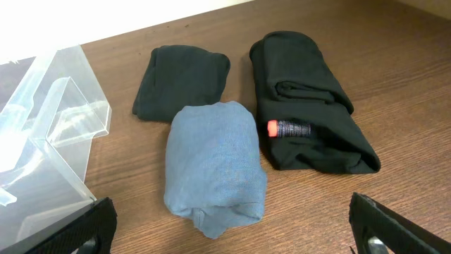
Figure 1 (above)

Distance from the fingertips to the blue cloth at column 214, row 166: 0.096 m.
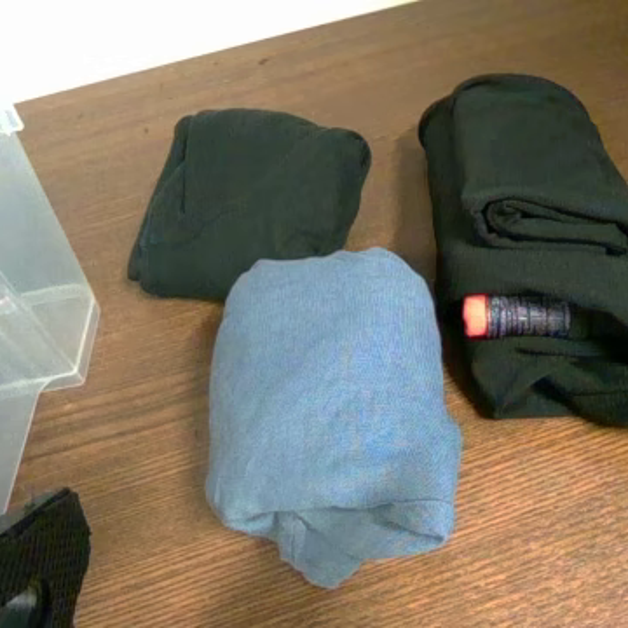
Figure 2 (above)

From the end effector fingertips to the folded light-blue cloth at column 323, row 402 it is 0.099 m.
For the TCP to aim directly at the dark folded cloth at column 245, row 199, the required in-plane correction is 0.059 m left and 0.001 m up.
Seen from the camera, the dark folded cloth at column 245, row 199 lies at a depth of 0.298 m.
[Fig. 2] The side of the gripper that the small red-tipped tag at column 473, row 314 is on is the right.
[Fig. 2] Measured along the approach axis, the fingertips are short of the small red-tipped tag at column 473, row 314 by 0.152 m.
